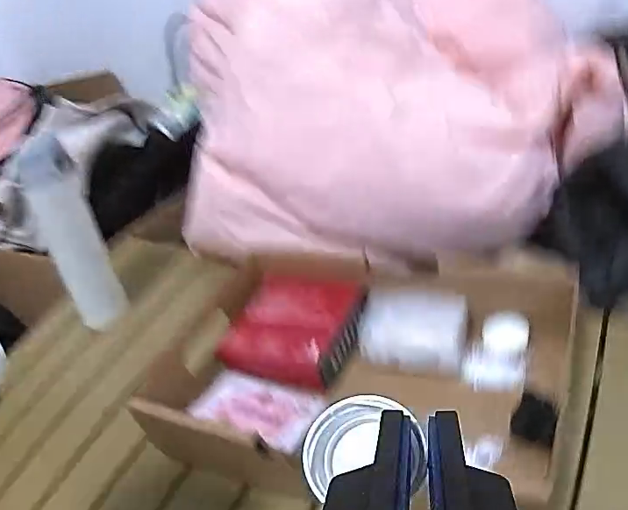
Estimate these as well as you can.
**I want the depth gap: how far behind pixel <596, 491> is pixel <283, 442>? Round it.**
around 8 cm

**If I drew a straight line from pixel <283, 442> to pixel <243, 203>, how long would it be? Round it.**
around 27 cm

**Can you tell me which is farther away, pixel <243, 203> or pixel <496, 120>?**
pixel <243, 203>

